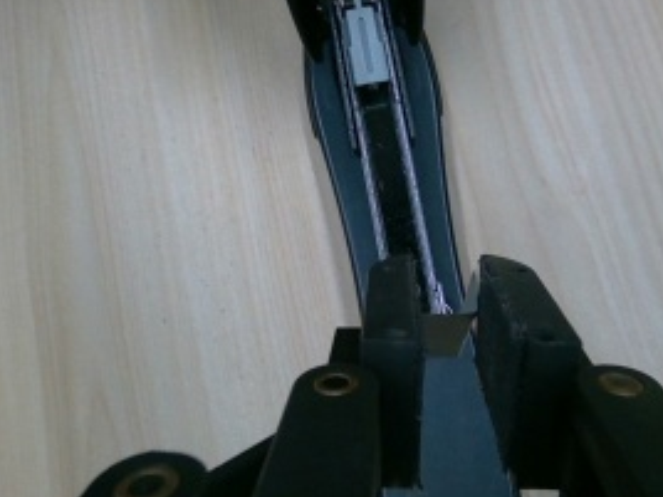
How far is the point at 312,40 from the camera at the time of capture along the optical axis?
19.8 cm

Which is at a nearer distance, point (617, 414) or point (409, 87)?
point (617, 414)

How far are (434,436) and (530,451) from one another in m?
0.120

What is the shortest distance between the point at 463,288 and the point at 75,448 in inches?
6.48

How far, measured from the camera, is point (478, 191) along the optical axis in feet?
0.706

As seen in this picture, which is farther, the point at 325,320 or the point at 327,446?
the point at 325,320

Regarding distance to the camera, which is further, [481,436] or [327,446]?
[481,436]

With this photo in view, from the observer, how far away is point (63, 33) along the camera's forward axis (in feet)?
0.842

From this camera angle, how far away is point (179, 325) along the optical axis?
0.224m

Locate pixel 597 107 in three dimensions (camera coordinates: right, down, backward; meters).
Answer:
(0.111, -0.059, -0.214)

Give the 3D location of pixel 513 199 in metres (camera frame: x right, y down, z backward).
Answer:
(0.074, -0.020, -0.213)

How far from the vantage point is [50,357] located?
230 millimetres

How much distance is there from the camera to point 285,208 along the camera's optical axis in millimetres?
226

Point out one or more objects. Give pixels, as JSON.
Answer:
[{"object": "small silvery strip", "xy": [449, 332]}]

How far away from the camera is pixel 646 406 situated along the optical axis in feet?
0.202

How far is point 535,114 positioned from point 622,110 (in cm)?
3.6

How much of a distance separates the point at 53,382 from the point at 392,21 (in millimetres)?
193

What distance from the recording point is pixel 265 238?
22.5cm
